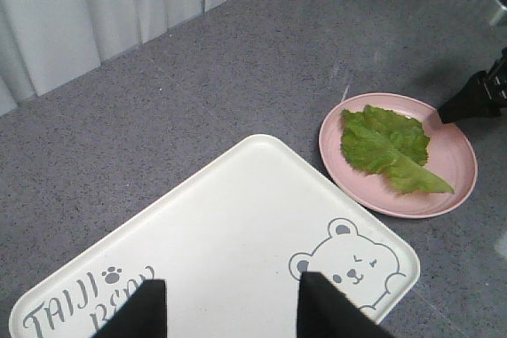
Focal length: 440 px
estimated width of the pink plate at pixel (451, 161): 19.5 cm
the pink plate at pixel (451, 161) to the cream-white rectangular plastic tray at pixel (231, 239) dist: 30.9 cm
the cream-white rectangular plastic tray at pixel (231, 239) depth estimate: 50.3 cm
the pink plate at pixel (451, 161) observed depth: 57.4 cm
